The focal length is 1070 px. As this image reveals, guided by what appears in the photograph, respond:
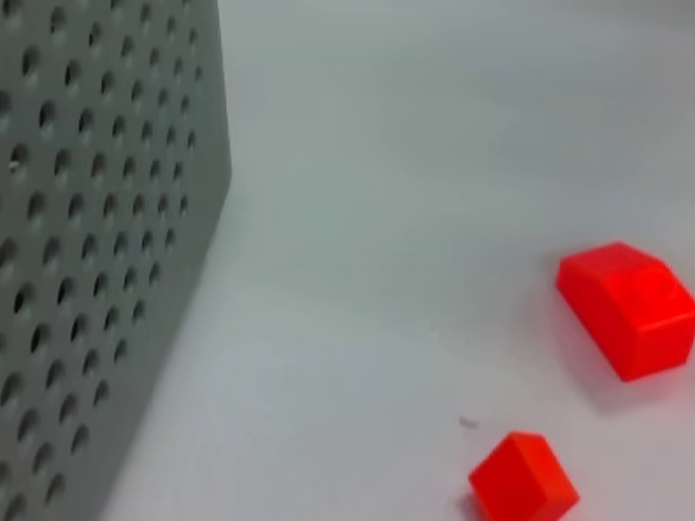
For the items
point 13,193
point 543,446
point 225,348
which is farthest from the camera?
point 225,348

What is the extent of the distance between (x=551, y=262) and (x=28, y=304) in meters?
0.15

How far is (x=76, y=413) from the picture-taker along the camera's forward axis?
7.44 inches

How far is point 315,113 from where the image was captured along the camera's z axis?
1.023 ft

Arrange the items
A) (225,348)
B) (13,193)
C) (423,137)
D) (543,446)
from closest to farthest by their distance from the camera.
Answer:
(13,193) → (543,446) → (225,348) → (423,137)

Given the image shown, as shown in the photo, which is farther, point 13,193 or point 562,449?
point 562,449

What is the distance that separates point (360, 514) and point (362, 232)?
3.16 inches

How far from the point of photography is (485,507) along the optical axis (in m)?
0.22

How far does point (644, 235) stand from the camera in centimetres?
27.7

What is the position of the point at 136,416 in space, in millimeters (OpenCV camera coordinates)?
(-45, 33, 226)

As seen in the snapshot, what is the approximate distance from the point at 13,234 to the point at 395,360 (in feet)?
0.39

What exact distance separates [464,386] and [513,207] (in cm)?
5.9

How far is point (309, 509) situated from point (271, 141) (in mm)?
116

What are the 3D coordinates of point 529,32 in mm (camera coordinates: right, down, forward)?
(56, -70, 334)

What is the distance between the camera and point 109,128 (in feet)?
0.60

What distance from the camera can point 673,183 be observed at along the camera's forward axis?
11.37 inches

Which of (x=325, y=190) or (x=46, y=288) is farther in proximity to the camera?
(x=325, y=190)

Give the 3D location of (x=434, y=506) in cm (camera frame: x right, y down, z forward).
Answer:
(1.8, 5.1, 22.8)

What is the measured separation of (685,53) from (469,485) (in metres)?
0.16

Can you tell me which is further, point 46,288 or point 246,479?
point 246,479

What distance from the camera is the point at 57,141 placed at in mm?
164

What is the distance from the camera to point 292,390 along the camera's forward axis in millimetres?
247

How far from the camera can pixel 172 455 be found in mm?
237
